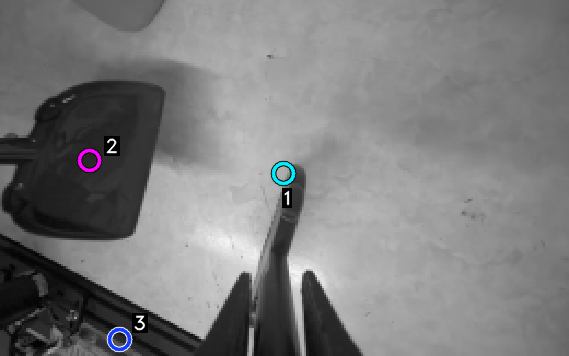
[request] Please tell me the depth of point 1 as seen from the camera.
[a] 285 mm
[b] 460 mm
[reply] [a]
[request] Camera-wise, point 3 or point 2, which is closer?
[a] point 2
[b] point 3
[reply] [a]
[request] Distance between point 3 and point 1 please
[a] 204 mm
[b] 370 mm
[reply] [b]
